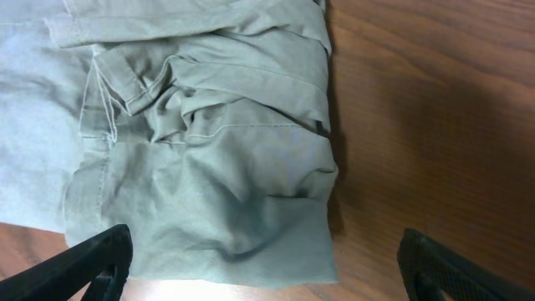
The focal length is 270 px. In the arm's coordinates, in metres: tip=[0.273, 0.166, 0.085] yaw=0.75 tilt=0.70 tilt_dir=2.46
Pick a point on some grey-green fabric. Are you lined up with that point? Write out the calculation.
Grey-green fabric: at (206, 170)
Where the gripper would land if lowered vertically: (278, 238)
Gap right in the image ≈ -0.045 m
Gap up in the image ≈ 0.040 m
Image right, in the arm's axes = (cos(yaw), sin(yaw)) = (cos(0.75), sin(0.75)) = (0.732, 0.682)
Image up, in the arm's axes = (-sin(yaw), cos(yaw)) = (-0.682, 0.732)
Move = gap right * image right + gap up * image up = -0.045 * (0.732, 0.682) + 0.040 * (-0.682, 0.732) = (-0.060, -0.001) m
New position = tip + move = (0.273, 0.166) + (-0.060, -0.001) = (0.213, 0.165) m
Length of the move = sqrt((-0.060)^2 + (-0.001)^2) = 0.060 m
Lined up (within 0.02 m)? 0.060 >= 0.02, so no
